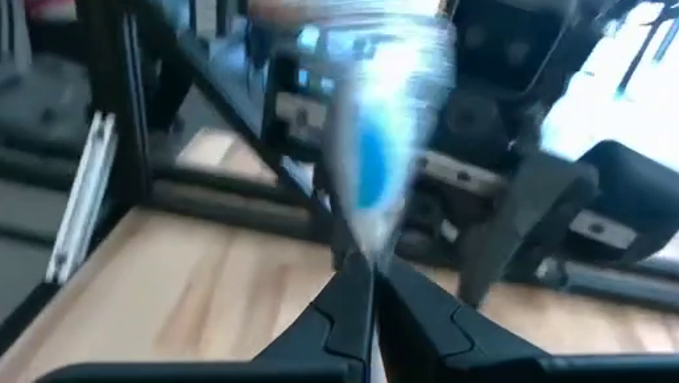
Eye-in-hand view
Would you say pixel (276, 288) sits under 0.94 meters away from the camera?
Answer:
yes
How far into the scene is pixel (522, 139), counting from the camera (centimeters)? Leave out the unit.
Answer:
19.2
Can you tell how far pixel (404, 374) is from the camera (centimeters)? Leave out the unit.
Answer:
7.9
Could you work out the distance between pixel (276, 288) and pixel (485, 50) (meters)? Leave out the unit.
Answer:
0.282
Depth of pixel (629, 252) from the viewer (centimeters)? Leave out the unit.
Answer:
18.5
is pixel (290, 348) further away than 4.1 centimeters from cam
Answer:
yes
